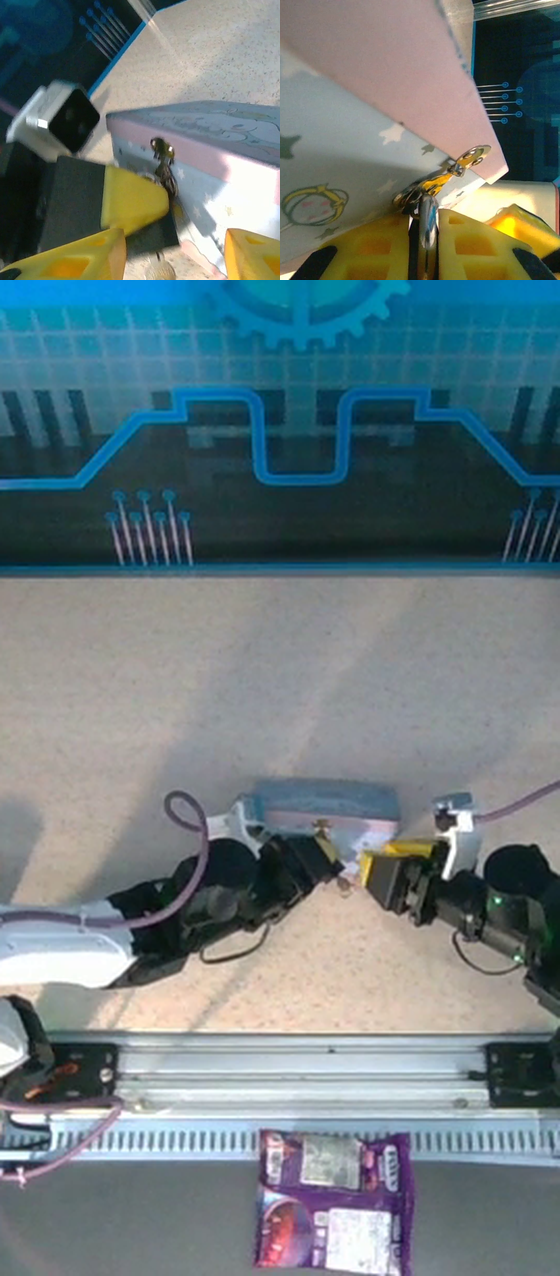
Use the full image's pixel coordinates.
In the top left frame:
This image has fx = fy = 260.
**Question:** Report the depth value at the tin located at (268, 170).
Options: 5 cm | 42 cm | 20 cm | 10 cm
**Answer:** 10 cm

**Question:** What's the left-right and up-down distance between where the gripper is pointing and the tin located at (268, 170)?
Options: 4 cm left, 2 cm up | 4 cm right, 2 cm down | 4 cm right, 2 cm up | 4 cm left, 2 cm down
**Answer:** 4 cm right, 2 cm up

